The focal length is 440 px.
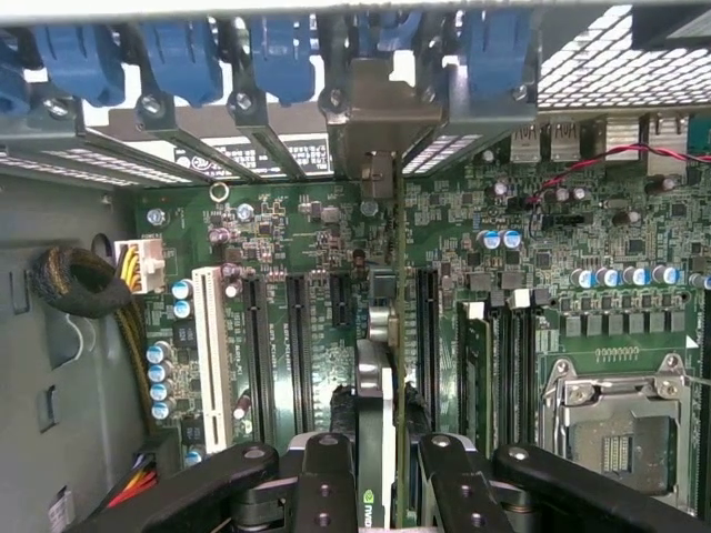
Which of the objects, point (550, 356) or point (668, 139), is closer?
point (668, 139)

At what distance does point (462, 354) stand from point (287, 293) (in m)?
0.09

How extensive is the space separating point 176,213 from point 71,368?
3.10 inches

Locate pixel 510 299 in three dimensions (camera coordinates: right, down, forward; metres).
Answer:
(0.073, 0.013, 0.204)

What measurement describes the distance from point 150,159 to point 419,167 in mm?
97

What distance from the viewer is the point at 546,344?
0.703ft

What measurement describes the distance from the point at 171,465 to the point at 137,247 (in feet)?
0.34

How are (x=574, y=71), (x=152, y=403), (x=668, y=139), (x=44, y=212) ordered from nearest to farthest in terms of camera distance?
(x=574, y=71) < (x=44, y=212) < (x=668, y=139) < (x=152, y=403)

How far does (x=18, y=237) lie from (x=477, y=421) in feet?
0.65

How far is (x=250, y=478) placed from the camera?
3.73 inches

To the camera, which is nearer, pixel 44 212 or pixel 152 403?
pixel 44 212

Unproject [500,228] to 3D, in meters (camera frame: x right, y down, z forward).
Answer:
(0.070, -0.021, 0.209)

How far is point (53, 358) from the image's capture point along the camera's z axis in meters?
0.16

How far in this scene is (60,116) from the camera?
0.10 metres

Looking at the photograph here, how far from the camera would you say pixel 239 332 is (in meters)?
0.21

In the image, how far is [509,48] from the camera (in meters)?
0.08

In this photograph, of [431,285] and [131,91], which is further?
[431,285]

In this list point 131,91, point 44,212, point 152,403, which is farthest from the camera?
point 152,403

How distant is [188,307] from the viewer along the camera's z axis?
0.20 metres

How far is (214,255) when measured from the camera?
0.677ft

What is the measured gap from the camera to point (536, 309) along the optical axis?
0.657 ft

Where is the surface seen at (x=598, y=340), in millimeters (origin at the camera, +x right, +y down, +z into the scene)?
(121, 34, 215)
